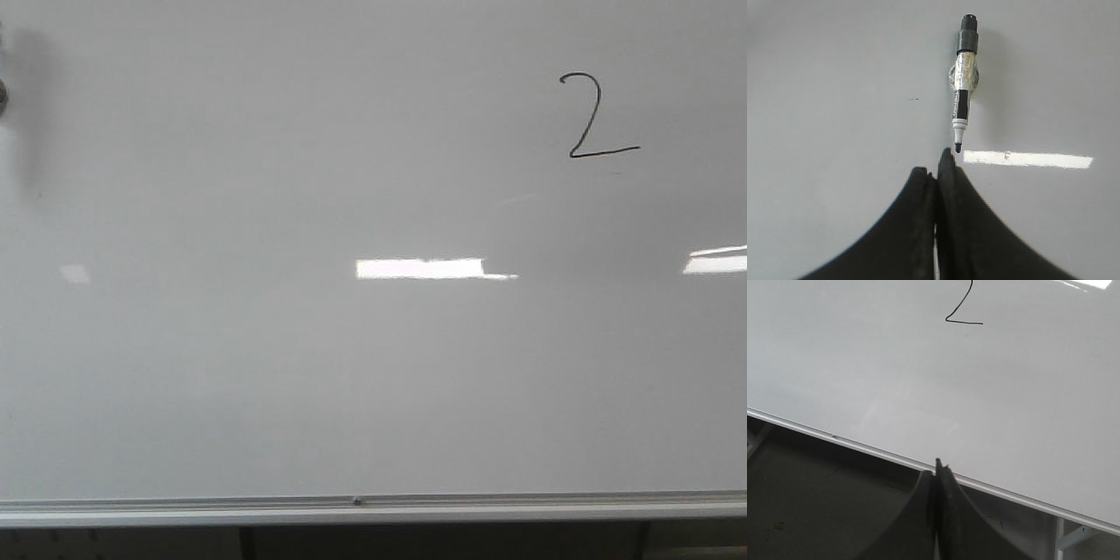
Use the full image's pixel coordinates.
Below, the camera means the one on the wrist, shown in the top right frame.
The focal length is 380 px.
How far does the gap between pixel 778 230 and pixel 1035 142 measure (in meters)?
0.255

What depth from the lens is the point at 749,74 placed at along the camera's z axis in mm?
391

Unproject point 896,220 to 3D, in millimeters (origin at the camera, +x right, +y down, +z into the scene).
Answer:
(-8, 18, 90)

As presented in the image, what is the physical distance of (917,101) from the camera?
38.3cm

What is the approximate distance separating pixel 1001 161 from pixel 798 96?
21.1 centimetres

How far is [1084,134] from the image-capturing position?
375 millimetres

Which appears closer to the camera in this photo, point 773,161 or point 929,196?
point 929,196

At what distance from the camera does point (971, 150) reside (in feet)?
1.233

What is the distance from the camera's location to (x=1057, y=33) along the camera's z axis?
0.390m

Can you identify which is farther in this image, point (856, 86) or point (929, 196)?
point (856, 86)

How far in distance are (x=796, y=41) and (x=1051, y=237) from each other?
1.033 feet

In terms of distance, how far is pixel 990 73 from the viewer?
0.386 m

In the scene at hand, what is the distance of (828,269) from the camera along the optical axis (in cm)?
6.7

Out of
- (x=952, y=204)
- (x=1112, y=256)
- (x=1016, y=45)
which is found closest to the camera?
(x=952, y=204)

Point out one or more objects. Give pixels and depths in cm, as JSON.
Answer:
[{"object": "whiteboard", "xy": [805, 93], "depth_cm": 38.7}, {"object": "black-and-white marker", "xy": [963, 78], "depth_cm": 36.0}]

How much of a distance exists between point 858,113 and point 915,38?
0.318 feet

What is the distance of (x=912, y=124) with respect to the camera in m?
0.380

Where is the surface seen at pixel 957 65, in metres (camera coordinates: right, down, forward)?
(0.023, -0.072, 0.366)
